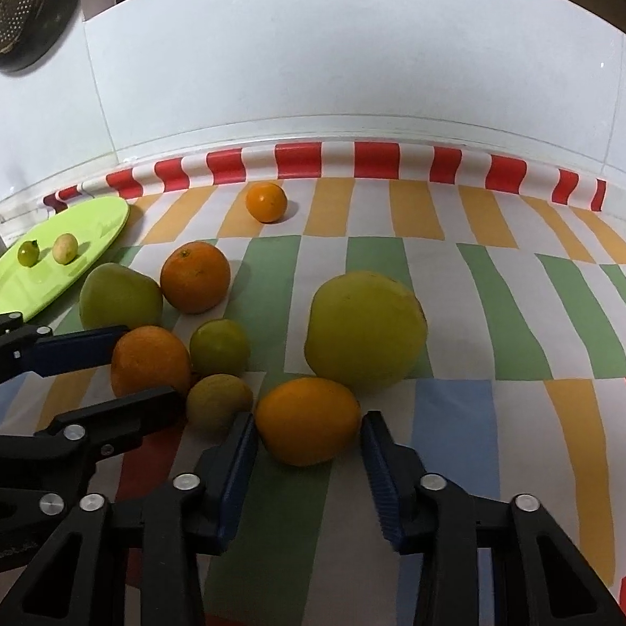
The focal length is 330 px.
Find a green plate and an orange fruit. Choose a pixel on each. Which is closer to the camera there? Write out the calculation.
Green plate: pixel (104, 214), depth ≈ 27.7 cm
Orange fruit: pixel (196, 272), depth ≈ 16.4 cm
Depths: 16.4 < 27.7
Answer: orange fruit
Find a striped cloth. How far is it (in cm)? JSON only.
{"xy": [565, 378], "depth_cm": 13.3}
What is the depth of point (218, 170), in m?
0.30
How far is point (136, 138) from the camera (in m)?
0.29
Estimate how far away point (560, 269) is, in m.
0.19
